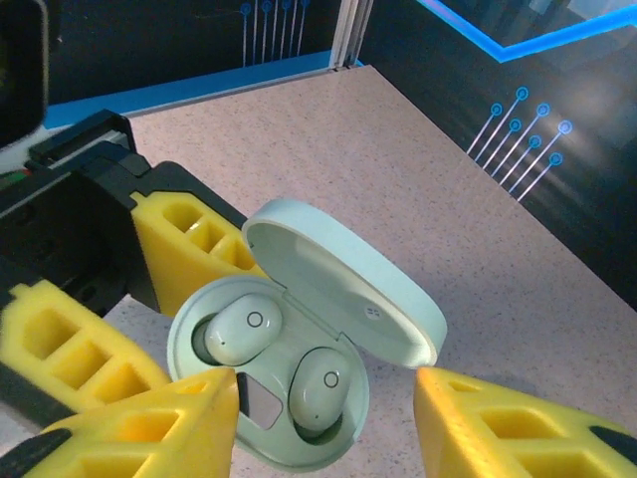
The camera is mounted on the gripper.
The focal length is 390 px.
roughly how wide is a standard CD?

A standard CD is 12 cm across.

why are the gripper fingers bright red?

They're yellow, not red.

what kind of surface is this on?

It's a light, speckled flat surface with dark panels around it.

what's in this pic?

Yellow gripper fingers around an open pale green earbud case with two earbuds inside, on a speckled surface.

